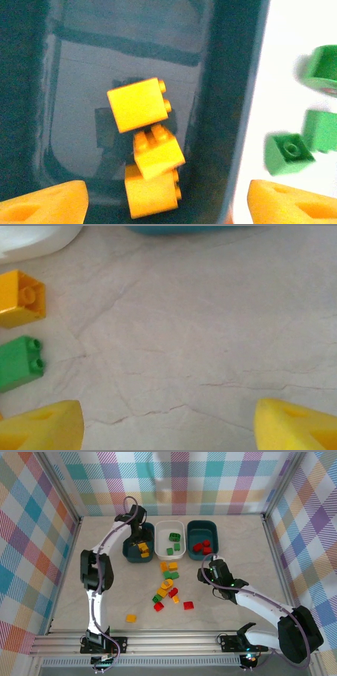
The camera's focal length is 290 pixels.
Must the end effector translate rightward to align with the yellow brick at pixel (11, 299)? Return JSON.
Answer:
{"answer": false}
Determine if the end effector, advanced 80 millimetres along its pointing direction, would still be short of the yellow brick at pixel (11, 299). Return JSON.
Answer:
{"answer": true}
